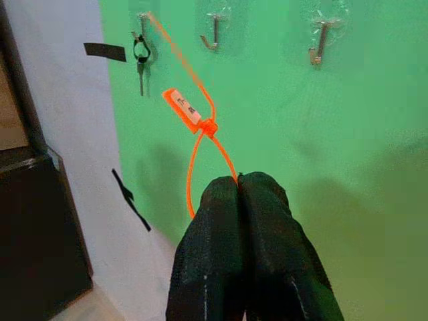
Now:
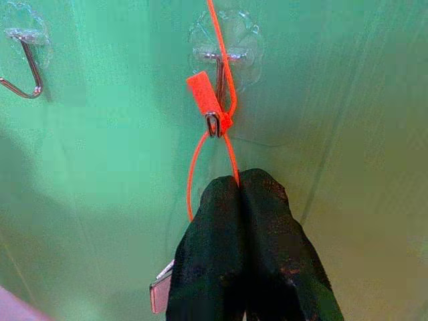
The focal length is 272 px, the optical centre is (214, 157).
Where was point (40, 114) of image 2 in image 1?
[309, 76]
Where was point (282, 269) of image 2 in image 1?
on the gripper
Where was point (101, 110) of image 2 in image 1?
[378, 72]
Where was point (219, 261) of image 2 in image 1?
on the gripper
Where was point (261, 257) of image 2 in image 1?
on the gripper
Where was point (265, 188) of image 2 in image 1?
on the gripper
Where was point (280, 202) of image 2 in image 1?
on the gripper
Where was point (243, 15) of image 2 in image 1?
out of view
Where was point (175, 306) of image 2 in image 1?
on the gripper
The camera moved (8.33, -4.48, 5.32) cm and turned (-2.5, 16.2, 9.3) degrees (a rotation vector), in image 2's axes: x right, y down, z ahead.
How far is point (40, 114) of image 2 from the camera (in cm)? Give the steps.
Same point in image 1: (309, 76)
Lens distortion: small
Without the rotation = (309, 76) rotated by (2.5, -16.2, -9.3) degrees = (215, 59)
Parallax in x = 215 - 40 = 175 px
Pixels from centre = 215 - 214 = 1 px
Depth = (focal length × move right - pixels from centre × move ahead) / parallax = (272 × 8.33 - 1 × 5.32) / 175 = (2265.76 - 5.32) / 175 = 2260.44 / 175 = 12.9 cm
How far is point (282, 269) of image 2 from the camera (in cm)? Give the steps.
Same point in image 1: it moves with the camera, so can't triangulate
Estimated depth ≈ 5.6 cm
